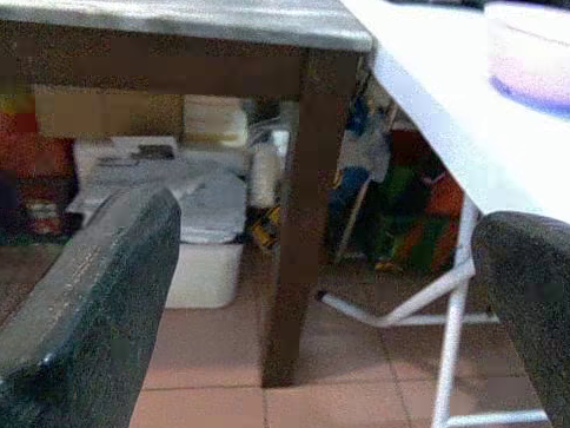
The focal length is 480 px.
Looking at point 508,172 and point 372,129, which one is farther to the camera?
point 372,129

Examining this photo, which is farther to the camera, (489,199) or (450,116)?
(450,116)

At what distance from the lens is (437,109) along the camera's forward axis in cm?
40.1

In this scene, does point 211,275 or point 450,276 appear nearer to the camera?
point 450,276

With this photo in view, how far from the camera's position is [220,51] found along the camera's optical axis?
0.515m

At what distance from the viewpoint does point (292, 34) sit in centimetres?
50.0

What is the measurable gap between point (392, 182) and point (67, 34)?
0.724 meters

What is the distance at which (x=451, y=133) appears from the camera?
37.9 centimetres

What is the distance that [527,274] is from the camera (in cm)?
8.4

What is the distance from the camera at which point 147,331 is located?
85 mm

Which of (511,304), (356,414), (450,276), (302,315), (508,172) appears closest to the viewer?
(511,304)

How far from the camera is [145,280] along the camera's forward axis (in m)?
0.081

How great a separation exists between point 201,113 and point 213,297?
1.342ft

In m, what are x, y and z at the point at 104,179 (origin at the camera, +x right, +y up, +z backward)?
(-0.362, 0.069, -0.970)

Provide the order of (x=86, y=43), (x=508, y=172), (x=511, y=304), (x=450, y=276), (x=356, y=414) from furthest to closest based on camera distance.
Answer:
(x=356, y=414) → (x=450, y=276) → (x=86, y=43) → (x=508, y=172) → (x=511, y=304)

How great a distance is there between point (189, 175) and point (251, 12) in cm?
53.3

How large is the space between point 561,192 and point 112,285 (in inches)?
11.17

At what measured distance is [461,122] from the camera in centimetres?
36.6

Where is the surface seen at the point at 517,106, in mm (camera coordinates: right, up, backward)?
(196, 90, -391)

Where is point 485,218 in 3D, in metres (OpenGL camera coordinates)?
(0.043, -0.001, -0.101)

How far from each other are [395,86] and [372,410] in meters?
0.686

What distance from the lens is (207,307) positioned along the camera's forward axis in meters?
1.077

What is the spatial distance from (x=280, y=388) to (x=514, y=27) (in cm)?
79.1
